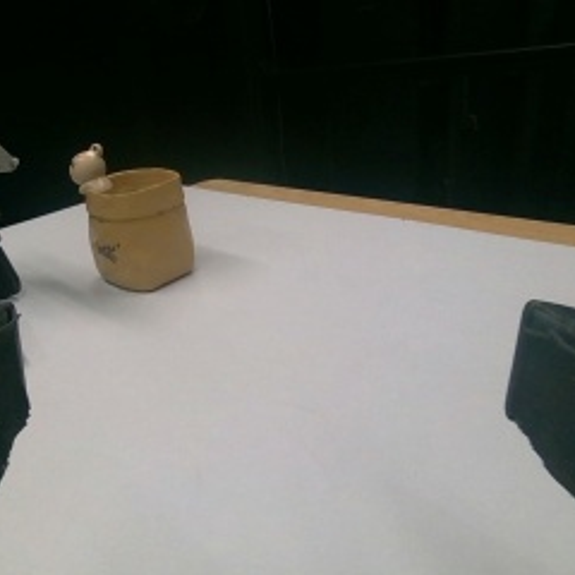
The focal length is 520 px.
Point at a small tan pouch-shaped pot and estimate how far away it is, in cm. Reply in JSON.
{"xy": [142, 235], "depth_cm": 37.4}
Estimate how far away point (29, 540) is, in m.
0.196
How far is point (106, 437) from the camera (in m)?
0.245
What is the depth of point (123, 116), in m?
1.208
